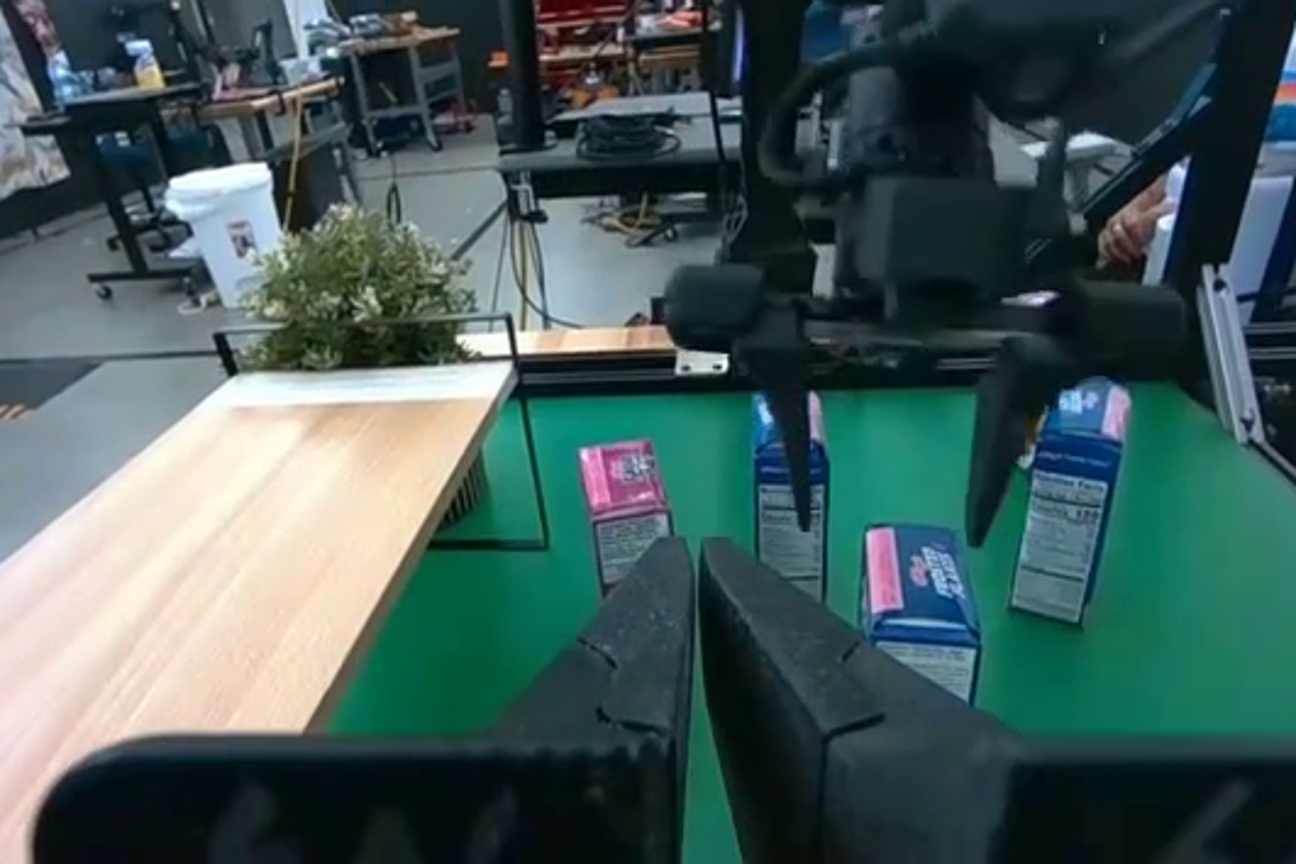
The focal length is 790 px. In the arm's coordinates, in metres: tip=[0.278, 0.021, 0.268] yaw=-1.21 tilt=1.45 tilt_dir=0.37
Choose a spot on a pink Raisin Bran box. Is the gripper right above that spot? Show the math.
Pink Raisin Bran box: pixel (623, 484)
Spot straight below the gripper: below the image
Offset right in the image ≈ -0.023 m
Offset up in the image ≈ 0.267 m
Image right, in the arm's axes = (cos(yaw), sin(yaw)) = (cos(-1.21), sin(-1.21)) = (0.353, -0.936)
Image up, in the arm's axes = (-sin(yaw), cos(yaw)) = (0.936, 0.353)
Move = offset right · image right + offset up · image up = -0.023 · (0.353, -0.936) + 0.267 · (0.936, 0.353) = (0.242, 0.116) m
New position = tip + move = (0.278, 0.021) + (0.242, 0.116) = (0.520, 0.137) m
Distance to move = √(0.242² + 0.116²) = 0.268 m
Lined up (within 0.02 m)? 0.268 ≥ 0.02, so no
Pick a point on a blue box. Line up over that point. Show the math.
Blue box: pixel (916, 582)
Spot straight below the gripper: below the image
Offset right in the image ≈ 0.098 m
Offset up in the image ≈ 0.174 m
Image right, in the arm's axes = (cos(yaw), sin(yaw)) = (cos(-1.21), sin(-1.21)) = (0.353, -0.936)
Image up, in the arm's axes = (-sin(yaw), cos(yaw)) = (0.936, 0.353)
Move = offset right · image right + offset up · image up = 0.098 · (0.353, -0.936) + 0.174 · (0.936, 0.353) = (0.197, -0.030) m
New position = tip + move = (0.278, 0.021) + (0.197, -0.030) = (0.475, -0.009) m
Distance to move = √(0.197² + (-0.030)²) = 0.199 m
Lined up already (within 0.02 m)? 0.199 ≥ 0.02, so no
